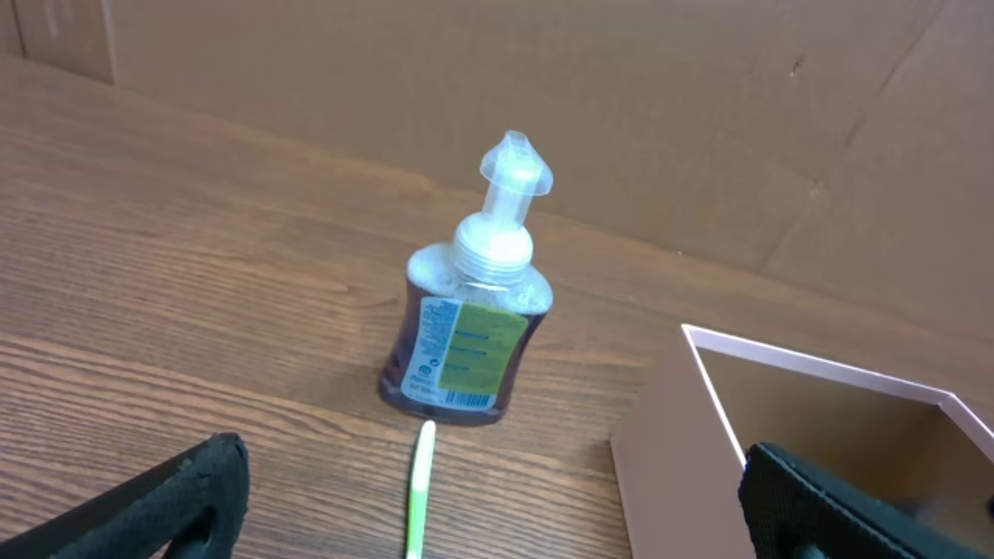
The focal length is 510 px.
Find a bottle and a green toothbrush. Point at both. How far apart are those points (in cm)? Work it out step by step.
Bottle: pixel (477, 288), depth ≈ 25.6 cm
Green toothbrush: pixel (426, 441), depth ≈ 28.3 cm
Difference across the image ≈ 9.2 cm
Depth difference = 28.3 - 25.6 = 2.7 cm
Straight-line distance = √(difference across the image² + depth difference²) = √(9.2² + 2.7²) = 9.6 cm
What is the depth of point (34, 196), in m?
0.371
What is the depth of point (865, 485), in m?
0.343
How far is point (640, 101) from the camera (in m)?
0.544
